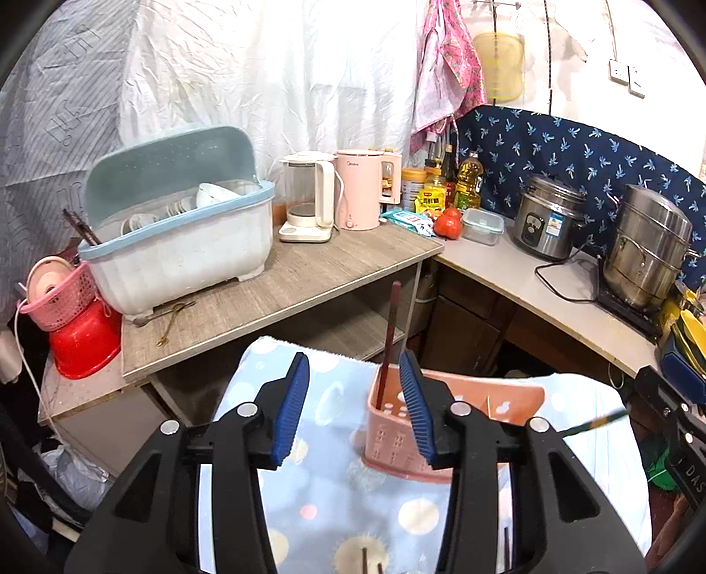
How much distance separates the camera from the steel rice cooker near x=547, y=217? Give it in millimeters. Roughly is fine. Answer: 686
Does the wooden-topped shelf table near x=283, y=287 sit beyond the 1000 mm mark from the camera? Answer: No.
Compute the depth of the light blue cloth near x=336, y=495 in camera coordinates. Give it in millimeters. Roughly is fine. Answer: 260
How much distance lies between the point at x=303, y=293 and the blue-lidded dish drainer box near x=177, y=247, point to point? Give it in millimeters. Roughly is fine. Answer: 256
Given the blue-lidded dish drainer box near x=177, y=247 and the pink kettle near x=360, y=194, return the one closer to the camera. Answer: blue-lidded dish drainer box
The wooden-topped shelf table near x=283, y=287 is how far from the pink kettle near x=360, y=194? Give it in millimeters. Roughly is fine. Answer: 371
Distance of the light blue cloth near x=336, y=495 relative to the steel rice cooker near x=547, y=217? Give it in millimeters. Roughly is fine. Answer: 907
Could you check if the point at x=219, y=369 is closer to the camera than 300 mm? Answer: No.
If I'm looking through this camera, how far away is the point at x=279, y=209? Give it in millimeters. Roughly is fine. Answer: 778
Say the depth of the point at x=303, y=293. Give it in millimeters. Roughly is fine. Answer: 522
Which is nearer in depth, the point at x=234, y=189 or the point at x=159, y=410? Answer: point at x=159, y=410
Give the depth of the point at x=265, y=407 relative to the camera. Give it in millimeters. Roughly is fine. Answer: 79
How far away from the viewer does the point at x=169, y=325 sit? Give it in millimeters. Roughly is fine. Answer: 411
